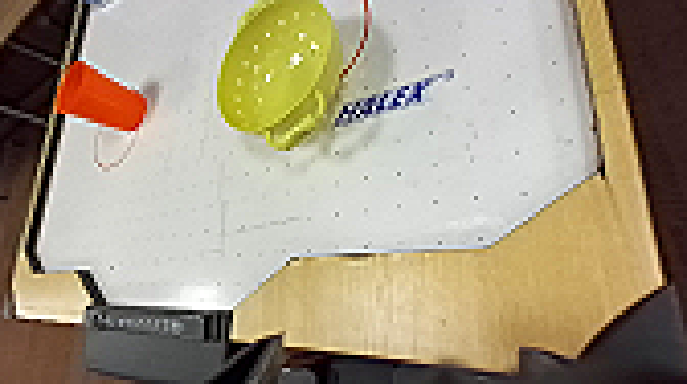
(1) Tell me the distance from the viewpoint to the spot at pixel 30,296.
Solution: 58 cm
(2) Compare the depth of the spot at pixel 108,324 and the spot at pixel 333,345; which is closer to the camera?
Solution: the spot at pixel 333,345
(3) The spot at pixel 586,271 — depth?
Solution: 19 cm
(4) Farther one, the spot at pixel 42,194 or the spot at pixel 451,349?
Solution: the spot at pixel 42,194
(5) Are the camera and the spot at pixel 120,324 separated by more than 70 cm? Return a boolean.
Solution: false
